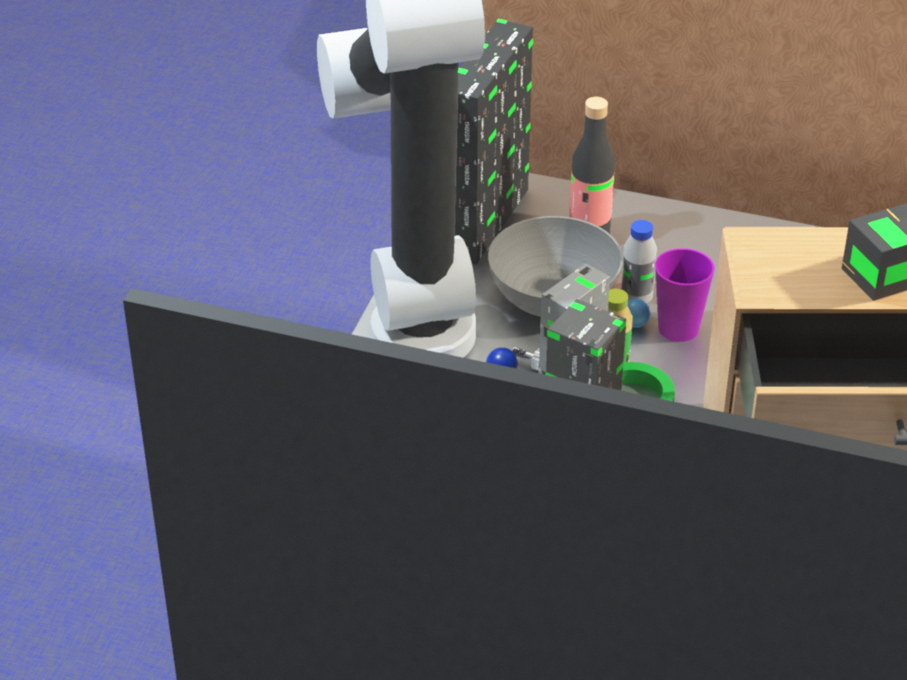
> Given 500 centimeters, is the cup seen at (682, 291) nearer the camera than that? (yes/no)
Yes.
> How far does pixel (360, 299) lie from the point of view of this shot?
408 centimeters.
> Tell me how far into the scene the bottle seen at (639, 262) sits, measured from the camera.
268 centimeters.
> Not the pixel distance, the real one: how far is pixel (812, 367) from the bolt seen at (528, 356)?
44 centimeters.
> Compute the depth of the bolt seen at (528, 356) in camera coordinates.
262 centimeters.
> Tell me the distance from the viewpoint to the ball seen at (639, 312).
267 centimeters.
